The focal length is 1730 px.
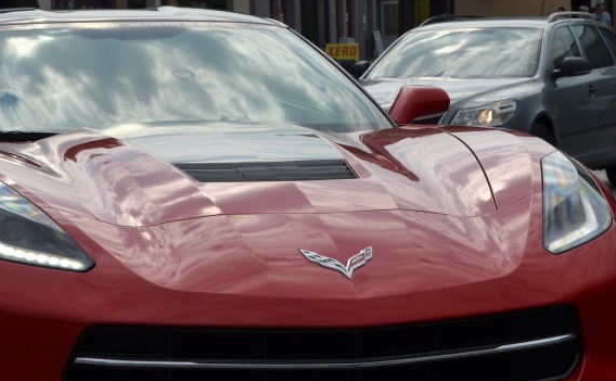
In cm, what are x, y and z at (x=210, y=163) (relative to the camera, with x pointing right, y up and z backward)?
(-28, 8, -497)

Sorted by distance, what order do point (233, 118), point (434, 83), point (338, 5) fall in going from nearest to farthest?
point (233, 118), point (434, 83), point (338, 5)

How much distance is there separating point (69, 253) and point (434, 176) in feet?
3.97

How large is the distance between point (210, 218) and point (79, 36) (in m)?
1.63

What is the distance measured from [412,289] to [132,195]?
83cm

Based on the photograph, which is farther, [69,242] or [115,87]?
[115,87]

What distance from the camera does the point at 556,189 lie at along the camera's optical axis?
5.08 m

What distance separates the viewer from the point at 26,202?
461 centimetres

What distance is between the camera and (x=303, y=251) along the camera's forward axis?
4440mm

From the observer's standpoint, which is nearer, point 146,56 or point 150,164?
point 150,164

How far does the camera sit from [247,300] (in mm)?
4276

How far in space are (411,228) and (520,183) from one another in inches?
21.3

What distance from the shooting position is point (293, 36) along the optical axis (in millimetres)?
6459

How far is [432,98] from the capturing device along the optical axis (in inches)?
246

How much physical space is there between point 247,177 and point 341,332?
728 millimetres

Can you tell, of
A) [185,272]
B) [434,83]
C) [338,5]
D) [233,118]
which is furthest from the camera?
[338,5]

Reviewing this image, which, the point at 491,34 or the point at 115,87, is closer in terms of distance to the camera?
the point at 115,87

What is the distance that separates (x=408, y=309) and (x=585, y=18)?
12.1m

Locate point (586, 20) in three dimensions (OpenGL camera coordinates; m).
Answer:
(2.56, 1.57, -16.11)

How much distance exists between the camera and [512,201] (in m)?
4.93

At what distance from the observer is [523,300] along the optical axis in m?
4.51

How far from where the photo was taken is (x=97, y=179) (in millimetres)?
4820

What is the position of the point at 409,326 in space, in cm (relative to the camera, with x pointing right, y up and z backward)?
(25, -34, -434)
